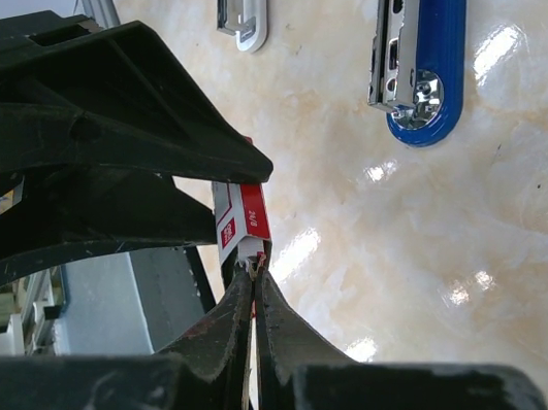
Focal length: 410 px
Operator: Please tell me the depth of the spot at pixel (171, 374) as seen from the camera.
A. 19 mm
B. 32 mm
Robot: B
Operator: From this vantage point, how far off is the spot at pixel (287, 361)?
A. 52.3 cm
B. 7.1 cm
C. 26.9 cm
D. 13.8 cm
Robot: B
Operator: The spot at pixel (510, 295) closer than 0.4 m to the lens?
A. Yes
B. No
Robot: A
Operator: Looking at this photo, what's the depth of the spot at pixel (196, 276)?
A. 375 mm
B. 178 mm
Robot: A
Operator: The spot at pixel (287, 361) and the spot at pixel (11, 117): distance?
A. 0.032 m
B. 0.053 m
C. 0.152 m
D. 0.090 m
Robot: D
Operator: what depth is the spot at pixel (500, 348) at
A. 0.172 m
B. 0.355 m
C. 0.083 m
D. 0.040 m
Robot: A
